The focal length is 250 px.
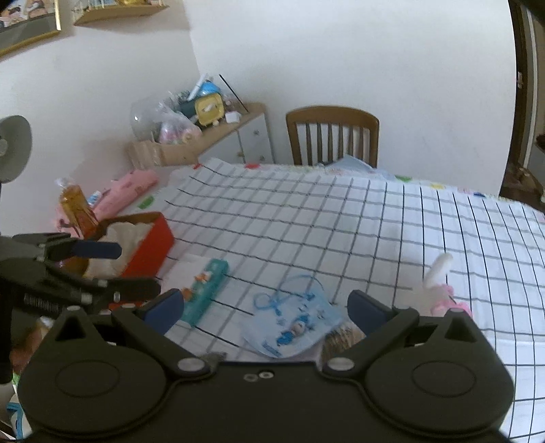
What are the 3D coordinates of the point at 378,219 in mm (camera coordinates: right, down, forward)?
(193, -23, 414)

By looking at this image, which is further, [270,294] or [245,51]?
[245,51]

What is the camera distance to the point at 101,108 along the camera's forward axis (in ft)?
2.379

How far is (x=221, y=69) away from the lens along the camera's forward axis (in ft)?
3.715

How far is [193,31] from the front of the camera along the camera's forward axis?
1005 mm

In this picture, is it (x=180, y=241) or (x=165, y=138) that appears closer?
(x=180, y=241)

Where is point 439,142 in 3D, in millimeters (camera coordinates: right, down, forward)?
(814, -430, 946)

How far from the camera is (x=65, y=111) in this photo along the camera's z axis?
0.591 meters

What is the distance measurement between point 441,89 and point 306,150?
2.475 feet

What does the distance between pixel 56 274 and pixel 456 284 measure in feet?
1.442

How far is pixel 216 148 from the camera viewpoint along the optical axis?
2.891ft

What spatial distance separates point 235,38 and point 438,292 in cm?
134.3

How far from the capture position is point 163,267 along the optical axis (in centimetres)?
41.6

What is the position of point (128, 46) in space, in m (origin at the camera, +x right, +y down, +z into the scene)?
(-0.591, -0.788, 0.732)

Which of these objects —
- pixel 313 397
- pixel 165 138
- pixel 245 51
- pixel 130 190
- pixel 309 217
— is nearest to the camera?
pixel 313 397

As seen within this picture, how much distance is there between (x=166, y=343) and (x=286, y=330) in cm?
24.2

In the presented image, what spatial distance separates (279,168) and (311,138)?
654mm

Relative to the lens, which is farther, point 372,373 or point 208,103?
point 208,103

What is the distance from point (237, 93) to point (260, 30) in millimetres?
380

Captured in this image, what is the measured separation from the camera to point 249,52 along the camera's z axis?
3.360ft

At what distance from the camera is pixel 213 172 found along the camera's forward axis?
25.50 inches

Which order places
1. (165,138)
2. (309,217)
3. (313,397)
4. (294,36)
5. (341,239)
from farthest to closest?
(294,36) → (165,138) → (309,217) → (341,239) → (313,397)

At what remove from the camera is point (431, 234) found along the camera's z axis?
361 mm
